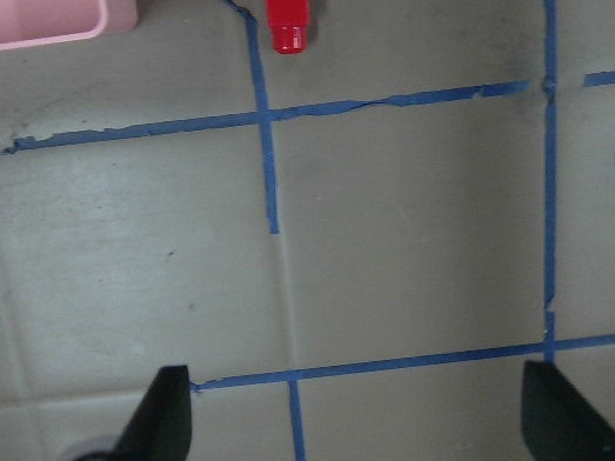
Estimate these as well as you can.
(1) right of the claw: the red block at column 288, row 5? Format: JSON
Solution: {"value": false}
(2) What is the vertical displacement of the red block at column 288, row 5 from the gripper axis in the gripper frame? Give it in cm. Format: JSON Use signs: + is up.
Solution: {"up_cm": 15.9}
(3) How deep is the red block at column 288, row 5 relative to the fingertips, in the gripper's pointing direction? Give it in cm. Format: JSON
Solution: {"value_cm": 26.7}
